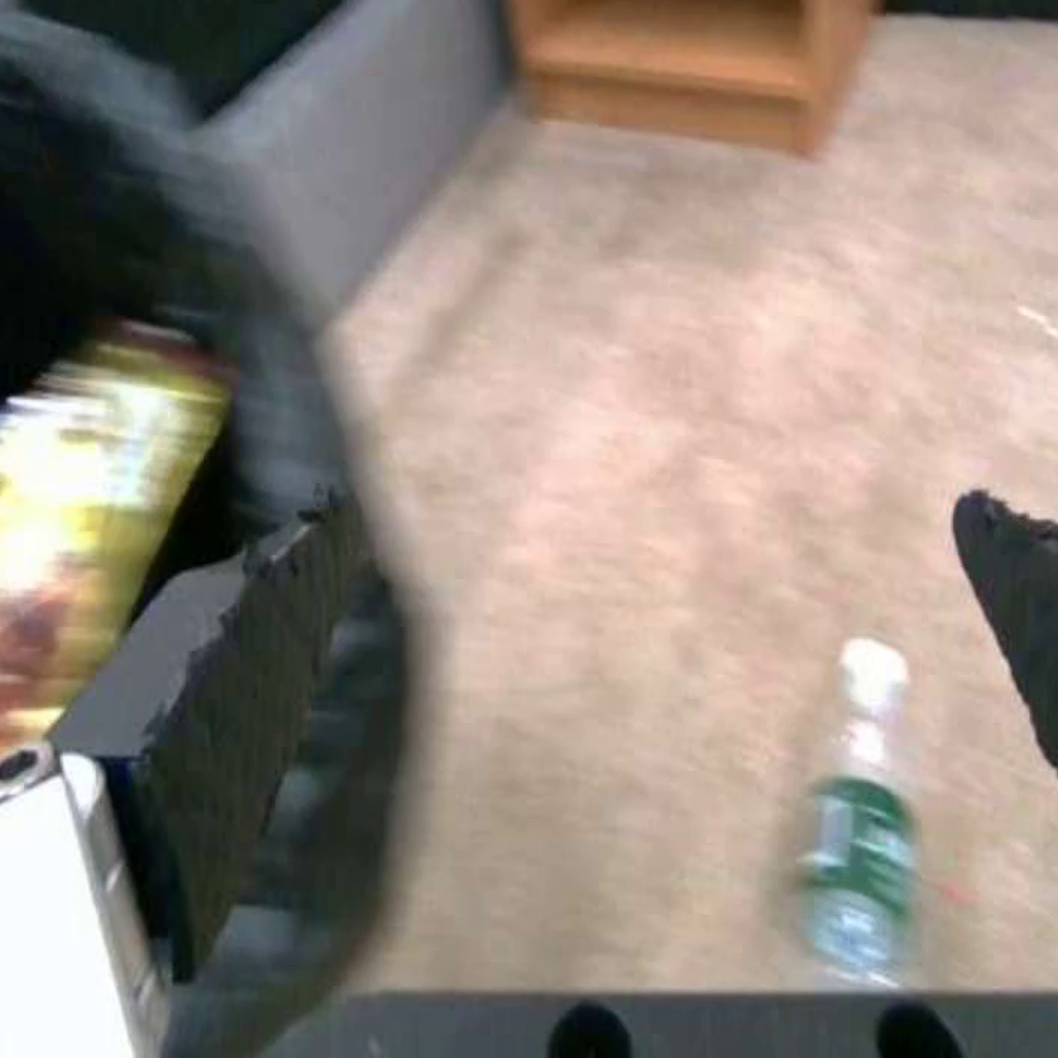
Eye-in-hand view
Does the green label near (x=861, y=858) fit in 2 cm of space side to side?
No
